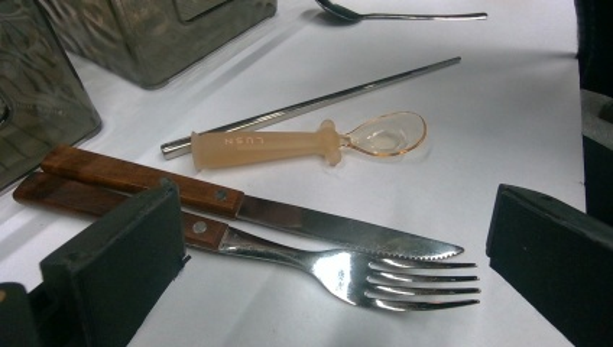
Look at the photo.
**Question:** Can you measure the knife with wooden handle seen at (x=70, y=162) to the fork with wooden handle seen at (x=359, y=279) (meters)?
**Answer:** 0.145

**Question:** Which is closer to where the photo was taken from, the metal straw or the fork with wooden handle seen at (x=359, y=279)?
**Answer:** fork with wooden handle

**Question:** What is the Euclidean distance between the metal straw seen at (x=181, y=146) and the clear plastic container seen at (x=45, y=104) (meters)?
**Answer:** 0.063

